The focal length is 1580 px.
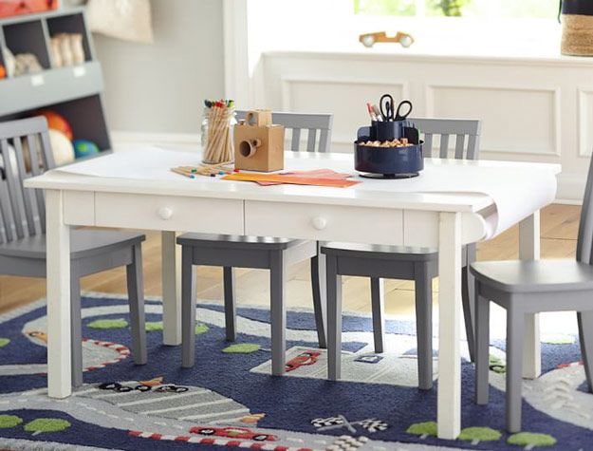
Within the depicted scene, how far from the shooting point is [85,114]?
29.3ft

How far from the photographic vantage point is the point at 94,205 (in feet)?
15.0

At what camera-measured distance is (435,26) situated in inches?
354

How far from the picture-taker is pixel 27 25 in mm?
8433

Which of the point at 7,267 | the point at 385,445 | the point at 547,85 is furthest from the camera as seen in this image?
the point at 547,85

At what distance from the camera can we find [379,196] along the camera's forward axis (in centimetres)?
418

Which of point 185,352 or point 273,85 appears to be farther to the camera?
point 273,85

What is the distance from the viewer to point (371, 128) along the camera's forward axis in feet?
15.1

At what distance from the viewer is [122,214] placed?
14.9 feet

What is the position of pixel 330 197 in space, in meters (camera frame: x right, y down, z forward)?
(0.09, -0.08, 4.19)

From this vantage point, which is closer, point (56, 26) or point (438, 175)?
point (438, 175)

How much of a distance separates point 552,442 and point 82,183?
152 centimetres

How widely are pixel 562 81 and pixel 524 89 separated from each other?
0.21 metres

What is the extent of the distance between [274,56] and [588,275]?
4960mm

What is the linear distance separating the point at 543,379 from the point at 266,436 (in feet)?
3.33

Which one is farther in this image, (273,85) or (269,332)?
(273,85)

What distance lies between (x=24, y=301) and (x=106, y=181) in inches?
77.9

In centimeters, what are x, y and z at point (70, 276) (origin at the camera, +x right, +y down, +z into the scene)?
(-69, 16, 482)

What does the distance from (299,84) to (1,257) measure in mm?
4201

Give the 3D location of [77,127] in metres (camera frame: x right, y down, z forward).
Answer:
(-1.24, -0.55, 8.97)

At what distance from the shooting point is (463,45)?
29.2 ft

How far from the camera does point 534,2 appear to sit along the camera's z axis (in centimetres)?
874

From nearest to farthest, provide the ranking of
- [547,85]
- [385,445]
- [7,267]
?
[385,445] → [7,267] → [547,85]
